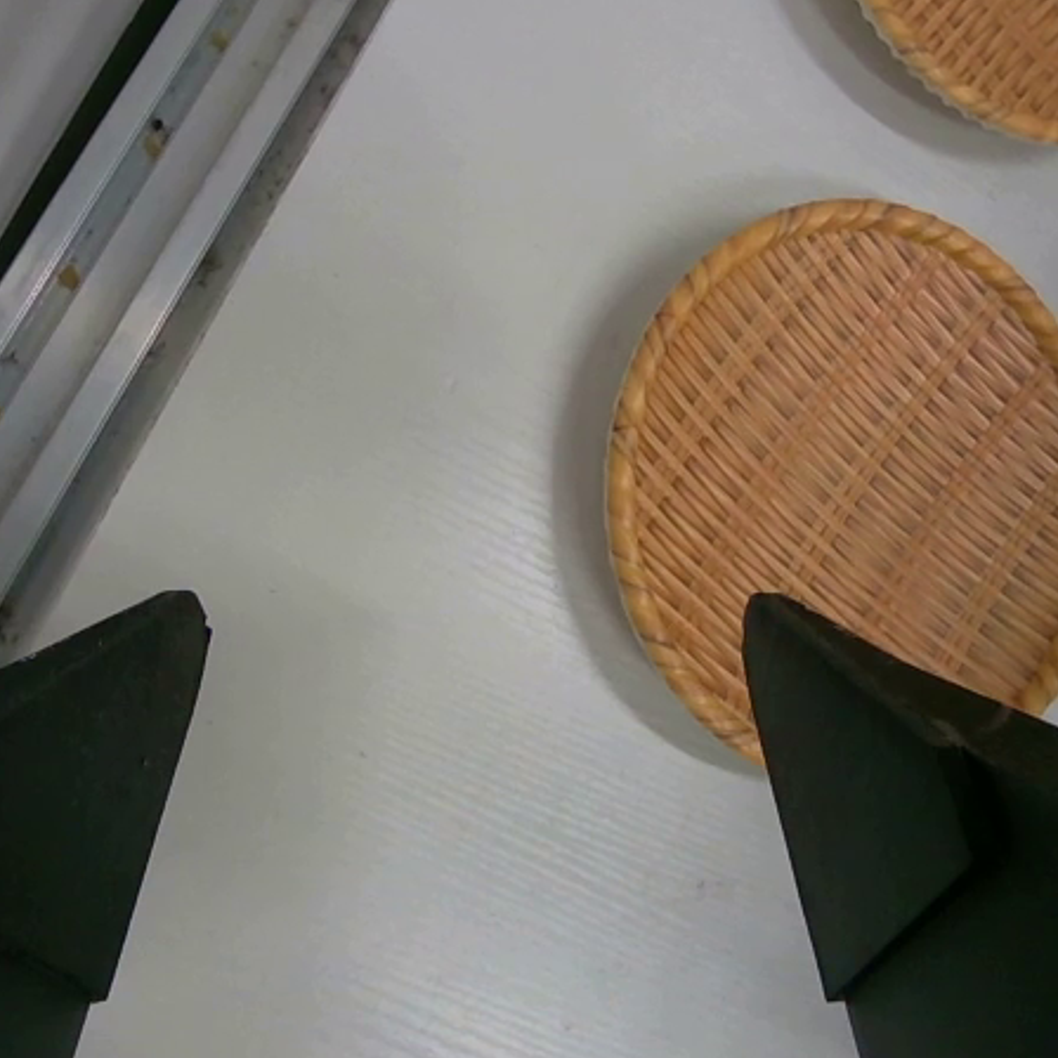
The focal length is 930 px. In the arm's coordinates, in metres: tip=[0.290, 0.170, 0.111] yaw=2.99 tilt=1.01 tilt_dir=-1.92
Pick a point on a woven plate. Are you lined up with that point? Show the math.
Woven plate: at (858, 430)
Going straight down, the gripper lands at: (390, 610)
Offset right in the picture ≈ 0.140 m
Offset up in the picture ≈ 0.053 m
Picture right, in the arm's axes = (cos(yaw), sin(yaw)) = (cos(2.99), sin(2.99)) = (-0.989, 0.151)
Picture up, in the arm's axes = (-sin(yaw), cos(yaw)) = (-0.151, -0.989)
Move = offset right · picture right + offset up · picture up = 0.140 · (-0.989, 0.151) + 0.053 · (-0.151, -0.989) = (-0.146, -0.031) m
Goal = tip + move = (0.290, 0.170) + (-0.146, -0.031) = (0.144, 0.139) m
Length of the move = √((-0.146)² + (-0.031)²) = 0.149 m
Lined up (within 0.02 m)? 0.149 ≥ 0.02, so no
